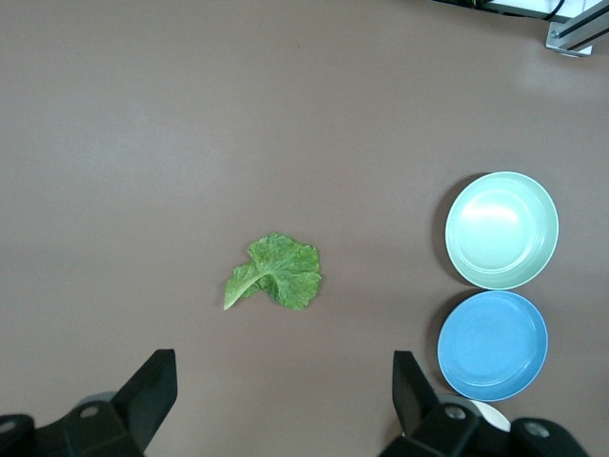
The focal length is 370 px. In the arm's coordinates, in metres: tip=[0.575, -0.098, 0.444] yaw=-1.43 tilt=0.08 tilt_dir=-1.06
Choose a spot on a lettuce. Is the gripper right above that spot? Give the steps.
Lettuce: at (282, 268)
Spot straight below the gripper: (280, 255)
Error right in the picture ≈ 0.002 m
Error up in the picture ≈ -0.021 m
Picture right, in the arm's axes = (cos(yaw), sin(yaw)) = (cos(-1.43), sin(-1.43)) = (0.140, -0.990)
Picture up, in the arm's axes = (-sin(yaw), cos(yaw)) = (0.990, 0.140)
Move = error right × picture right + error up × picture up = 0.002 × (0.140, -0.990) + (-0.021) × (0.990, 0.140) = (-0.021, -0.005) m
Goal = tip + move = (0.575, -0.098) + (-0.021, -0.005) = (0.554, -0.103) m
Length of the move = √((-0.021)² + (-0.005)²) = 0.022 m
Lined up (within 0.02 m)? 0.022 ≥ 0.02, so no
